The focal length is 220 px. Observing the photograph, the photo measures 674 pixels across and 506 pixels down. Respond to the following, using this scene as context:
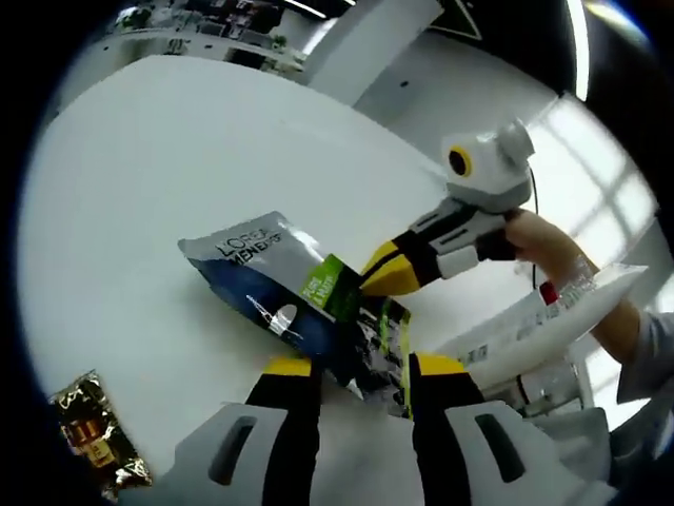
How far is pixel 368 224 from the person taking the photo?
0.27m

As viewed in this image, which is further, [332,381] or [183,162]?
[183,162]

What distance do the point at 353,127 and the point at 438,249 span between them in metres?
0.60

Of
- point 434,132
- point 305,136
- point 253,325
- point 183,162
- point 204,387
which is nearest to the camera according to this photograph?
point 204,387

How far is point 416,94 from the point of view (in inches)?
84.93

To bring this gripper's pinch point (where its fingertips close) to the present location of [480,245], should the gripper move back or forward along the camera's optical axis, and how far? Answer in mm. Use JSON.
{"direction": "forward", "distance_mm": 31}

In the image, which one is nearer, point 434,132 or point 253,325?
point 253,325

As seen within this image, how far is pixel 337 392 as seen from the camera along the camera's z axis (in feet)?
0.41

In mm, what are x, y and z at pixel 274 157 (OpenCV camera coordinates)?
(-103, -125, 239)

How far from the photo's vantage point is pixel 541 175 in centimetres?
152.7

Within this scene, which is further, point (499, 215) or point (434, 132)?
point (434, 132)

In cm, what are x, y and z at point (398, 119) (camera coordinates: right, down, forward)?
(50.6, -176.9, 238.9)

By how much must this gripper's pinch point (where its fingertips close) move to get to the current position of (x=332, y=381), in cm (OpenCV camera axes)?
(-1.4, 2.7, 0.3)

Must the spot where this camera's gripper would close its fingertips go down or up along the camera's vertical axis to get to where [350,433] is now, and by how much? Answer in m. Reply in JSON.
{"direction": "down", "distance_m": 0.056}

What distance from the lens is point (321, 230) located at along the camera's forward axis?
211 mm

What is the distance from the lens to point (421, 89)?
6.875 feet

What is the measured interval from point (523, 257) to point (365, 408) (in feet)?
0.63

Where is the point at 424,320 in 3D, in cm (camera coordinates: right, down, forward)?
(7.0, 6.4, 22.4)

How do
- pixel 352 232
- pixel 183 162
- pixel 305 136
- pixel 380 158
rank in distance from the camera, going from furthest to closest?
pixel 380 158 > pixel 305 136 > pixel 352 232 > pixel 183 162

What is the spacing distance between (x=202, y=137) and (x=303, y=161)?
0.464ft

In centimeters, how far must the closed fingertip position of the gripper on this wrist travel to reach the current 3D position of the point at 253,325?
6.2

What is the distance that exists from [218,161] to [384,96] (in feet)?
10.17

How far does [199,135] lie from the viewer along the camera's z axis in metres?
0.18

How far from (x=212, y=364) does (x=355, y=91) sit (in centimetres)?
290.1

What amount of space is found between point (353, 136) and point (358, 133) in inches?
3.62

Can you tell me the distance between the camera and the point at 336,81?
1.90m

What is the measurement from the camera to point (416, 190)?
53.2cm
